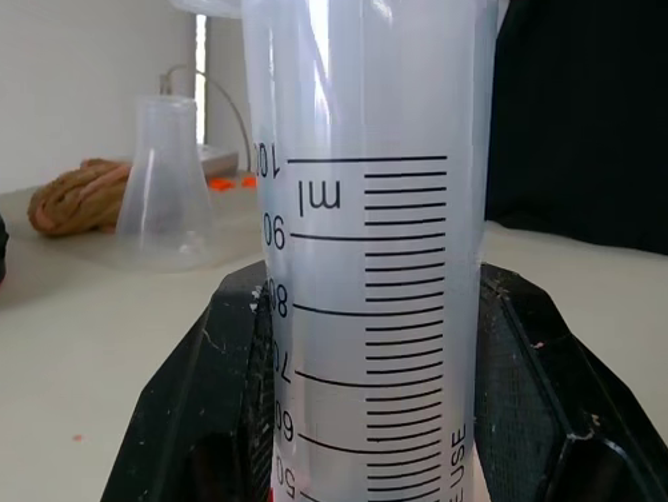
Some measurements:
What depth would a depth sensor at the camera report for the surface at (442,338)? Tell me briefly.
I'd estimate 78 millimetres.

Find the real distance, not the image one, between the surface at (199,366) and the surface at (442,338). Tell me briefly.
roughly 35 millimetres

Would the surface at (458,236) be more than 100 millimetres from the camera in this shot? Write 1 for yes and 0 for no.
0

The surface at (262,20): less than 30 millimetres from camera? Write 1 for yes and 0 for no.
0

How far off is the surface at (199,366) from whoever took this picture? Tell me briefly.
Depth: 66 millimetres.

